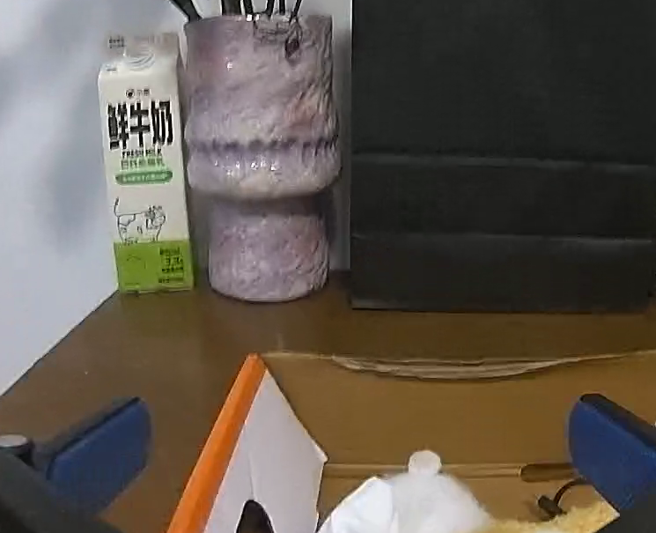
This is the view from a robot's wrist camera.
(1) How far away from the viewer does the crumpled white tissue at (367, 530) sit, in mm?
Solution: The crumpled white tissue at (367, 530) sits about 209 mm away.
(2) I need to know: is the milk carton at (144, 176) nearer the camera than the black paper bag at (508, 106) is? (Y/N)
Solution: N
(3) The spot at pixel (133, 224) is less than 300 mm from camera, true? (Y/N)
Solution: N
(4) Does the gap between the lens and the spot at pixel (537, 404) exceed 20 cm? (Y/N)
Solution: Y
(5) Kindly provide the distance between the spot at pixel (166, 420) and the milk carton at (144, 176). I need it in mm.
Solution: The distance is about 252 mm.
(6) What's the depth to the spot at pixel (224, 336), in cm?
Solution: Maybe 51.0 cm.
